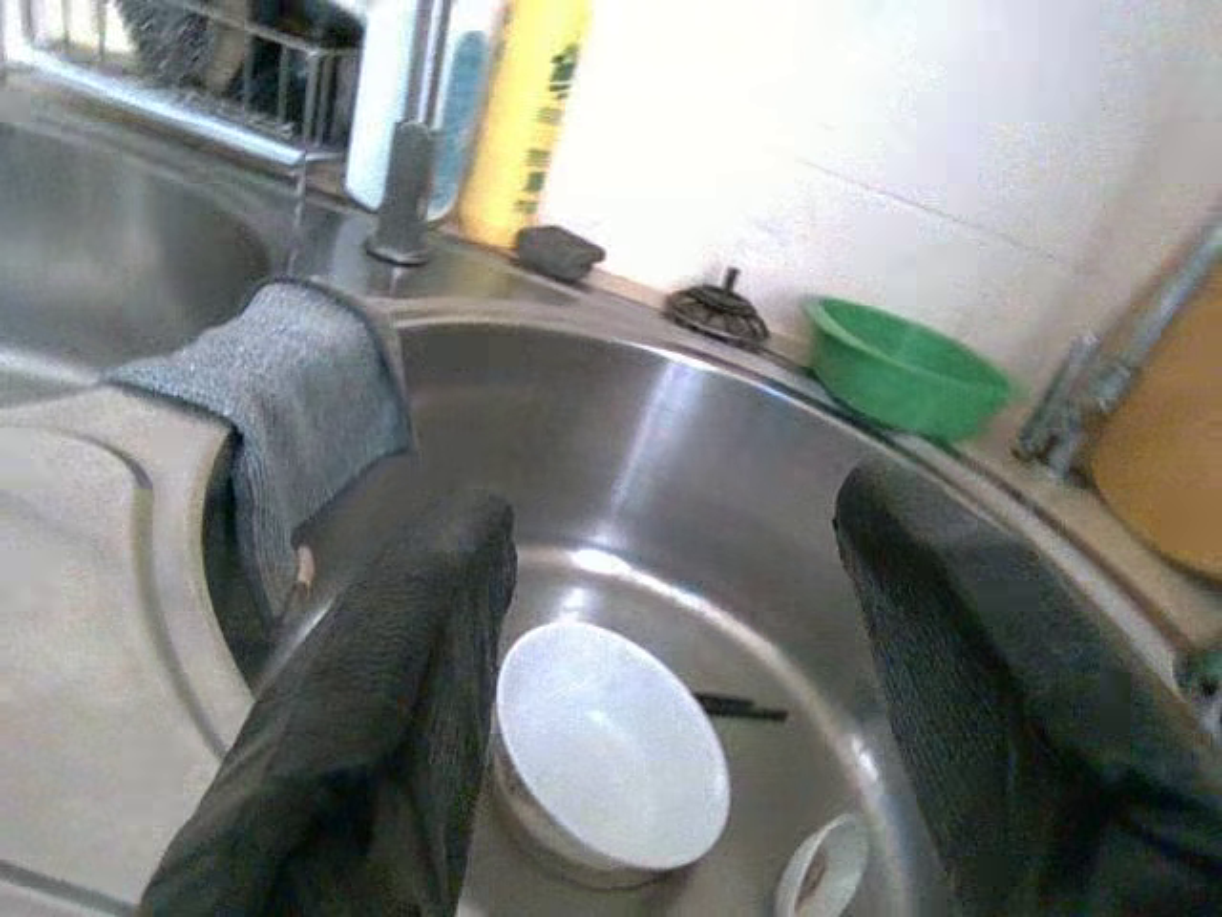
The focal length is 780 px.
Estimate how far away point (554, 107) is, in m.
0.482
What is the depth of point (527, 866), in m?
0.351
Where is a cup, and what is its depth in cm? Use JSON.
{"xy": [825, 874], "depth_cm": 37.9}
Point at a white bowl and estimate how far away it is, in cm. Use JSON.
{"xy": [608, 751], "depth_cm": 39.9}
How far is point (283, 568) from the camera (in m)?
0.311
